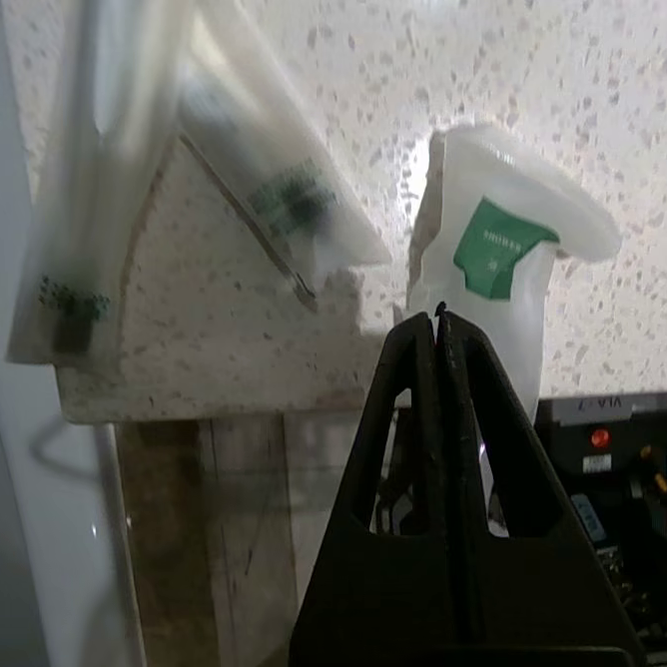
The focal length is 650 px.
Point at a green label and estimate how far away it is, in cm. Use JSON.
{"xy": [497, 241], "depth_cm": 19.3}
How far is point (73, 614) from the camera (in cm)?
51.5
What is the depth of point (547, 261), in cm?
20.5
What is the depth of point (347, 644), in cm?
6.7
